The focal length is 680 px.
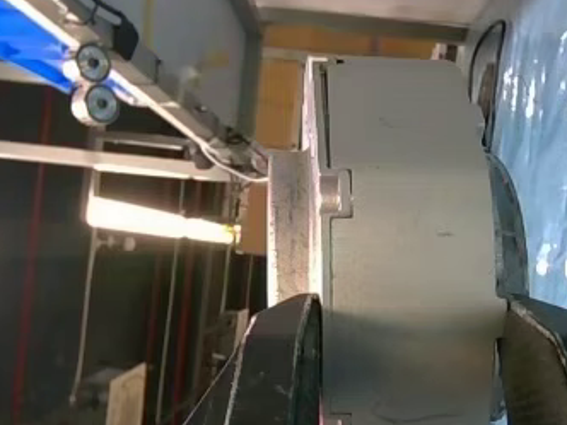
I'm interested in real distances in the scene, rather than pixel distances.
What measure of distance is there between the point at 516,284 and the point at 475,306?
0.01 m

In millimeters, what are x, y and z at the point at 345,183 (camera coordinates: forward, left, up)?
(98, -9, 4)

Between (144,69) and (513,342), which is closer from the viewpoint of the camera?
(513,342)

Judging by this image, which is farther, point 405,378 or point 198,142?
point 198,142

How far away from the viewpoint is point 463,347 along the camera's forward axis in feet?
0.31

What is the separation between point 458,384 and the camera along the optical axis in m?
0.10

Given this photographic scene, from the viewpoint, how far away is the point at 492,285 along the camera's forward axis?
0.303ft

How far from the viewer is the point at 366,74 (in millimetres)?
116

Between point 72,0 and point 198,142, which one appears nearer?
point 72,0

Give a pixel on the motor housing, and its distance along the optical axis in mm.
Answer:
[409, 268], 94 mm

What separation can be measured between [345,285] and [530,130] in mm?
671

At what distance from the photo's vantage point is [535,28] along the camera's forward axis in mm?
756

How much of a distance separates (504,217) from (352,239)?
0.085ft

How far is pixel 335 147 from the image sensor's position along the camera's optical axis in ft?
0.33

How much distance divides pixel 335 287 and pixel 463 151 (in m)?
0.03

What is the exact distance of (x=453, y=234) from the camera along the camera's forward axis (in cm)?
9.5

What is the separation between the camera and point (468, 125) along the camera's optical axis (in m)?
0.11

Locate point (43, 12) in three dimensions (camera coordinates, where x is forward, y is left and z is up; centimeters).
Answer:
(50.9, 17.2, 14.4)
